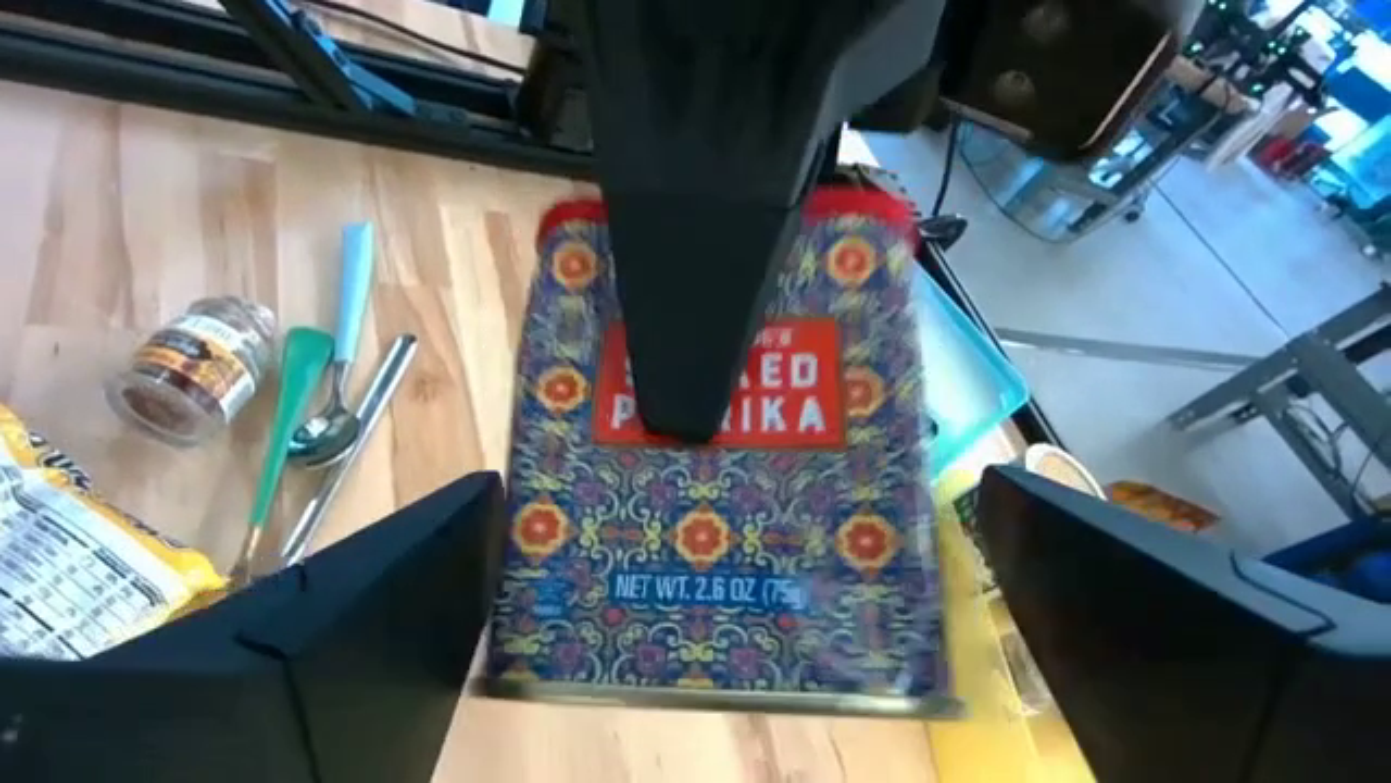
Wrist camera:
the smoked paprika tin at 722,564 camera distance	3.8 in.
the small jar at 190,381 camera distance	10.5 in.
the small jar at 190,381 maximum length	2.5 in.
